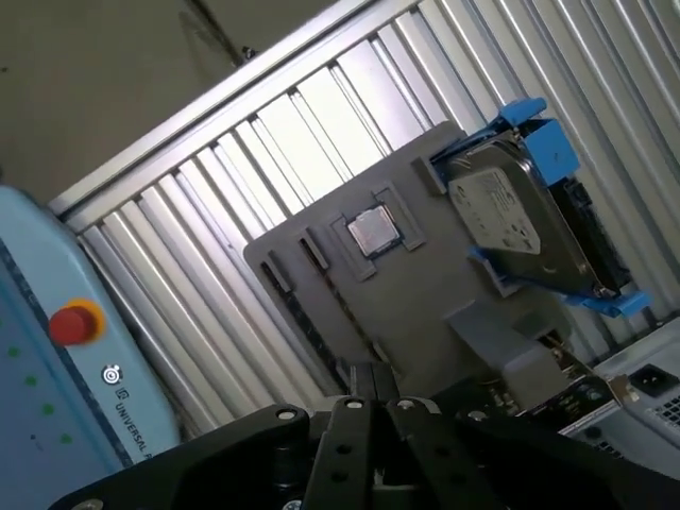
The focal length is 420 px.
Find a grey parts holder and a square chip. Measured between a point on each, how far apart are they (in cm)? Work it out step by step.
Grey parts holder: pixel (425, 308), depth ~ 35.8 cm
Square chip: pixel (372, 230), depth ~ 33.9 cm
Offset across the image ~ 8.0 cm
Depth offset = 35.8 - 33.9 = 1.9 cm
Straight-line distance = sqrt(offset across the image**2 + depth offset**2) = sqrt(8.0**2 + 1.9**2) = 8.2 cm
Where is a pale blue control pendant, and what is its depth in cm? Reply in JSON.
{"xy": [64, 352], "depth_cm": 33.8}
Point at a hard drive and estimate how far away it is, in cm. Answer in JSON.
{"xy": [521, 218], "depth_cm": 23.9}
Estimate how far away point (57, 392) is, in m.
0.343
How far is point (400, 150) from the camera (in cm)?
34.4
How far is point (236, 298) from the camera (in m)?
0.365
